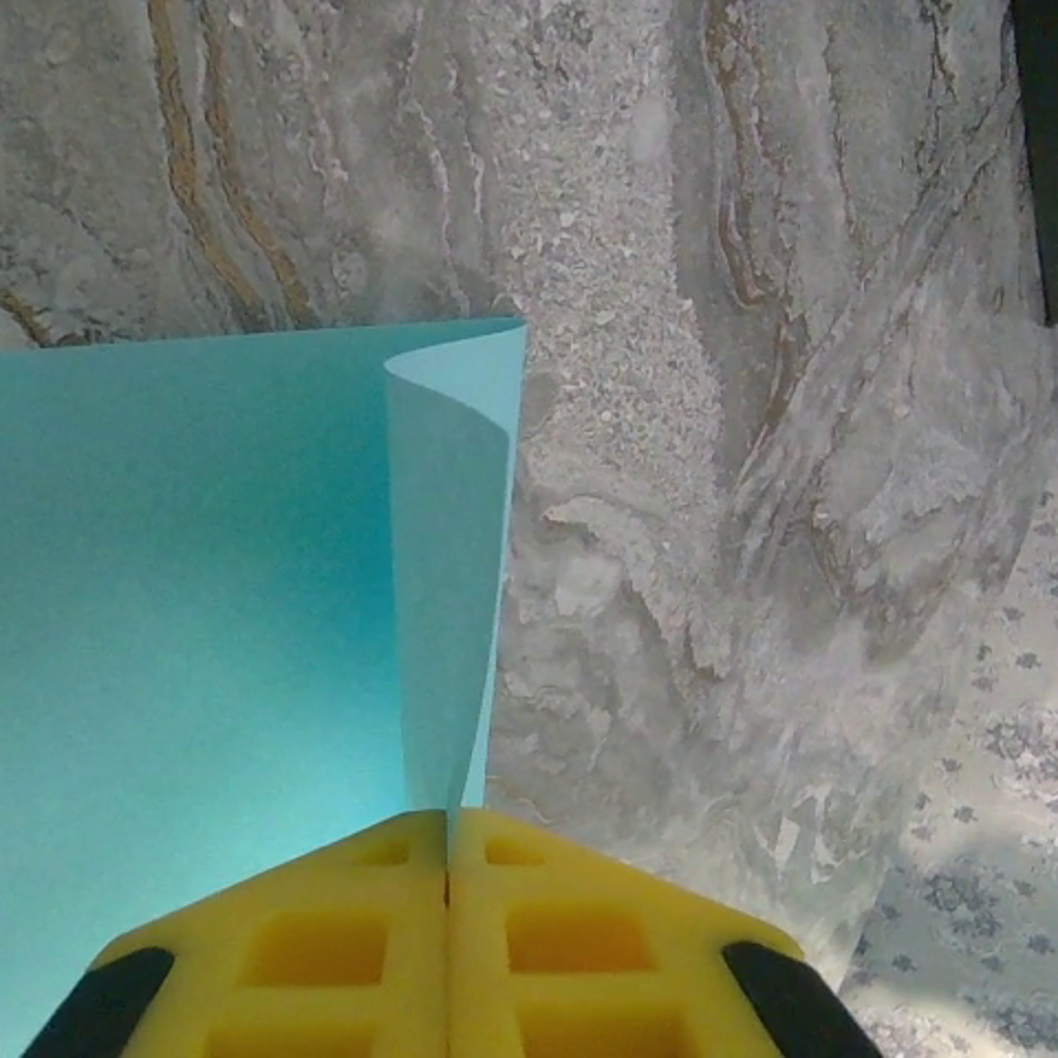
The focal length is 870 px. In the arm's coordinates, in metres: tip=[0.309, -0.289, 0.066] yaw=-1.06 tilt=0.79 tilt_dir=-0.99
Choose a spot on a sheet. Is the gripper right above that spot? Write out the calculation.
Sheet: pixel (197, 662)
Going straight down, the gripper lands at: (216, 692)
Gap right in the picture ~ -0.002 m
Gap up in the picture ~ 0.006 m
Picture right, in the arm's axes = (cos(yaw), sin(yaw)) = (cos(-1.06), sin(-1.06)) = (0.489, -0.872)
Picture up, in the arm's axes = (-sin(yaw), cos(yaw)) = (0.872, 0.489)
Move = gap right * picture right + gap up * picture up = -0.002 * (0.489, -0.872) + 0.006 * (0.872, 0.489) = (0.004, 0.005) m
Goal = tip + move = (0.309, -0.289) + (0.004, 0.005) = (0.313, -0.284) m
Length of the move = sqrt(0.004**2 + 0.005**2) = 0.006 m
Lined up (within 0.02 m)? 0.006 < 0.02, so yes
